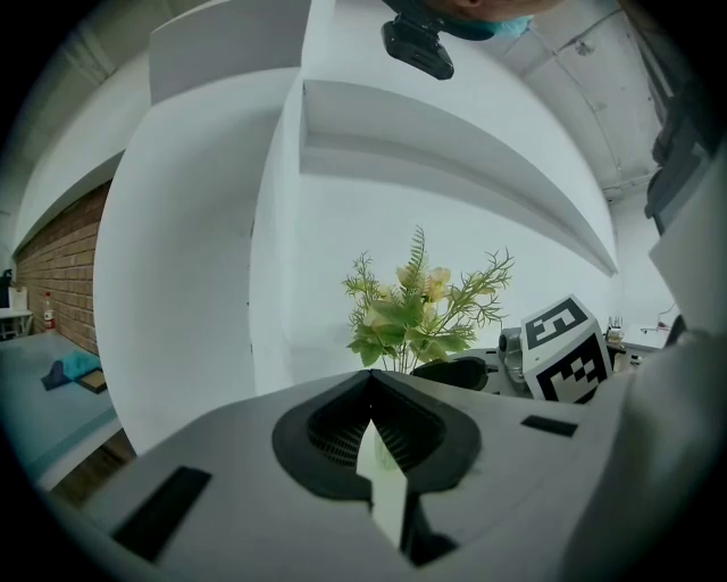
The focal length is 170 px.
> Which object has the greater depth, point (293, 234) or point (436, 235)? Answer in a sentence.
Ranking point (293, 234) and point (436, 235) by depth, the farther comes out as point (436, 235).
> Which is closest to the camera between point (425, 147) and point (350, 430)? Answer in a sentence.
Looking at point (425, 147) and point (350, 430), what sits nearer the lens is point (350, 430).
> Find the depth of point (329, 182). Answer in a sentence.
The distance from the camera to point (329, 182) comes out to 14.3 inches.
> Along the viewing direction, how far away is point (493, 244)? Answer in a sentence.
In this image, the depth of point (493, 244) is roughly 18.1 inches.
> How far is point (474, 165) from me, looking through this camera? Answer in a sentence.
Point (474, 165) sits 16.8 inches from the camera.
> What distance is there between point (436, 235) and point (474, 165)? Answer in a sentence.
The distance of point (436, 235) from point (474, 165) is about 12.1 inches.
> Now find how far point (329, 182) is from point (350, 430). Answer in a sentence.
The estimated distance from point (329, 182) to point (350, 430) is 17.4 inches.
